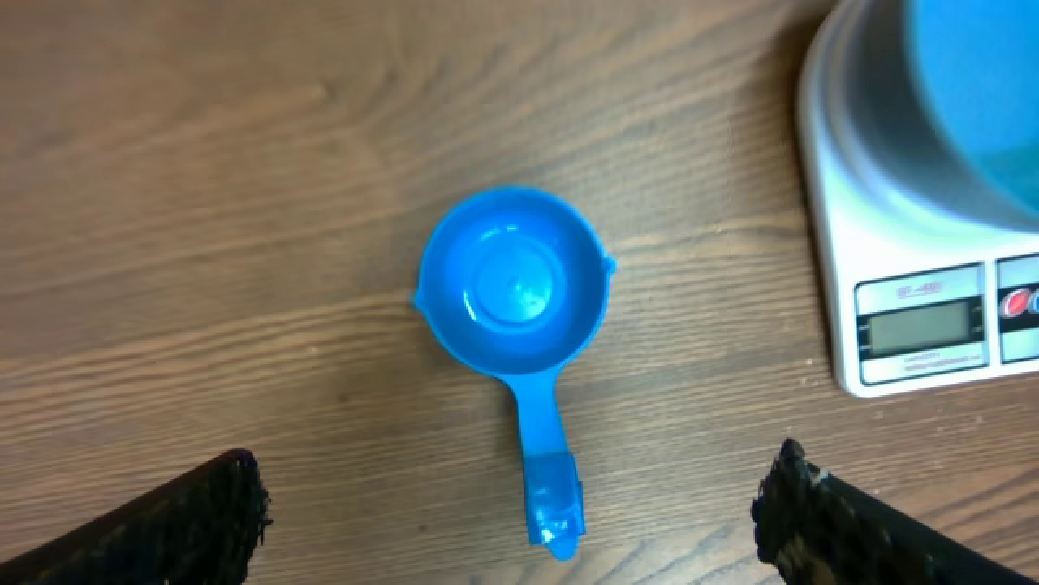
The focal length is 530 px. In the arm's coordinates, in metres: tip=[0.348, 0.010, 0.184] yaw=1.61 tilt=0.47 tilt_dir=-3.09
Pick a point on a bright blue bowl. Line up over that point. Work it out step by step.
Bright blue bowl: at (517, 262)
Going straight down, the gripper lands at: (519, 374)
Gap right in the picture ≈ -0.003 m
Gap up in the picture ≈ 0.054 m
Picture right, in the arm's axes = (cos(yaw), sin(yaw)) = (cos(1.61), sin(1.61)) = (-0.039, 0.999)
Picture up, in the arm's axes = (-sin(yaw), cos(yaw)) = (-0.999, -0.039)
Move = gap right · picture right + gap up · picture up = -0.003 · (-0.039, 0.999) + 0.054 · (-0.999, -0.039) = (-0.054, -0.005) m
Goal = tip + move = (0.348, 0.010) + (-0.054, -0.005) = (0.294, 0.005) m
Length of the move = √((-0.054)² + (-0.005)²) = 0.054 m
Lined up before moving (within 0.02 m)? 0.054 ≥ 0.02, so no
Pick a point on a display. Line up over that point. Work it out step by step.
Display: at (932, 325)
Going straight down, the gripper lands at: (519, 374)
Gap right in the picture ≈ 0.214 m
Gap up in the picture ≈ 0.024 m
Picture right, in the arm's axes = (cos(yaw), sin(yaw)) = (cos(1.61), sin(1.61)) = (-0.039, 0.999)
Picture up, in the arm's axes = (-sin(yaw), cos(yaw)) = (-0.999, -0.039)
Move = gap right · picture right + gap up · picture up = 0.214 · (-0.039, 0.999) + 0.024 · (-0.999, -0.039) = (-0.032, 0.213) m
Goal = tip + move = (0.348, 0.010) + (-0.032, 0.213) = (0.316, 0.223) m
Length of the move = √((-0.032)² + 0.213²) = 0.215 m
Lined up before moving (within 0.02 m)? 0.215 ≥ 0.02, so no
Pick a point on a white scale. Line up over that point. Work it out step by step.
White scale: at (929, 265)
Going straight down, the gripper lands at: (519, 374)
Gap right in the picture ≈ 0.209 m
Gap up in the picture ≈ 0.054 m
Picture right, in the arm's axes = (cos(yaw), sin(yaw)) = (cos(1.61), sin(1.61)) = (-0.039, 0.999)
Picture up, in the arm's axes = (-sin(yaw), cos(yaw)) = (-0.999, -0.039)
Move = gap right · picture right + gap up · picture up = 0.209 · (-0.039, 0.999) + 0.054 · (-0.999, -0.039) = (-0.062, 0.207) m
Goal = tip + move = (0.348, 0.010) + (-0.062, 0.207) = (0.286, 0.217) m
Length of the move = √((-0.062)² + 0.207²) = 0.216 m
Lined up before moving (within 0.02 m)? 0.216 ≥ 0.02, so no
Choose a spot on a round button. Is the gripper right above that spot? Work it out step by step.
Round button: at (1012, 311)
Going straight down, the gripper lands at: (519, 374)
Gap right in the picture ≈ 0.254 m
Gap up in the picture ≈ 0.031 m
Picture right, in the arm's axes = (cos(yaw), sin(yaw)) = (cos(1.61), sin(1.61)) = (-0.039, 0.999)
Picture up, in the arm's axes = (-sin(yaw), cos(yaw)) = (-0.999, -0.039)
Move = gap right · picture right + gap up · picture up = 0.254 · (-0.039, 0.999) + 0.031 · (-0.999, -0.039) = (-0.041, 0.253) m
Goal = tip + move = (0.348, 0.010) + (-0.041, 0.253) = (0.307, 0.263) m
Length of the move = √((-0.041)² + 0.253²) = 0.256 m
Lined up (within 0.02 m)? 0.256 ≥ 0.02, so no
